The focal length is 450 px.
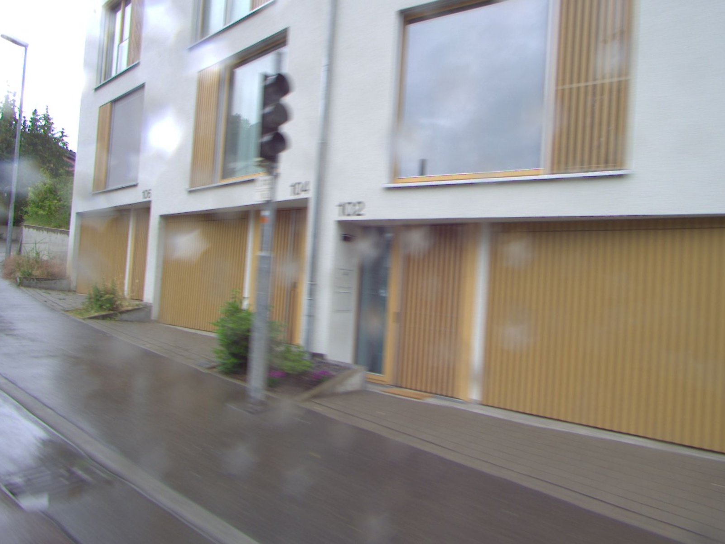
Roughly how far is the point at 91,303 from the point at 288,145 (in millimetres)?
9069

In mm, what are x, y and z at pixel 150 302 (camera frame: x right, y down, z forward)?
(-5123, 714, 11211)

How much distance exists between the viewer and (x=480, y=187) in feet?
17.6

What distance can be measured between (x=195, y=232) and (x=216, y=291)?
4.62ft

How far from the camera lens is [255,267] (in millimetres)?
8341

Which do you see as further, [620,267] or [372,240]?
[372,240]

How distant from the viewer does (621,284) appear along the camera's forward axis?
4.74 m

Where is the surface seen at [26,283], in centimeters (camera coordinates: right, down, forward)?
(-922, 31, 1301)

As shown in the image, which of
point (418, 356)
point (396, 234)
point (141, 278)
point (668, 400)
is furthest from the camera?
point (141, 278)

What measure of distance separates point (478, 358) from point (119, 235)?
10.6m

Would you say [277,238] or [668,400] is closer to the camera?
[668,400]

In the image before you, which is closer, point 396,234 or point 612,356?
point 612,356

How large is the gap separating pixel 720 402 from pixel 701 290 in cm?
107

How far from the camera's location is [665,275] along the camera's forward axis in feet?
14.8

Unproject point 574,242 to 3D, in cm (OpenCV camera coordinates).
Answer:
(247, -33, 506)

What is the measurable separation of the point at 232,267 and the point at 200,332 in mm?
1523

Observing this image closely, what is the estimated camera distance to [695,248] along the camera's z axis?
437cm

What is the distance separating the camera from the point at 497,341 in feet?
18.1

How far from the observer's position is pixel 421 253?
6268 mm

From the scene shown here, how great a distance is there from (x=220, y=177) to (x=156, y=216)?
3.64 meters

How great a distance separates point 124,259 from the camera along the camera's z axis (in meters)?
12.1

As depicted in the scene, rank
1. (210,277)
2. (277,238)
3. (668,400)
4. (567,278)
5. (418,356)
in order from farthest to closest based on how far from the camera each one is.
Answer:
1. (210,277)
2. (277,238)
3. (418,356)
4. (567,278)
5. (668,400)

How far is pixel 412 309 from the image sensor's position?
6.32m
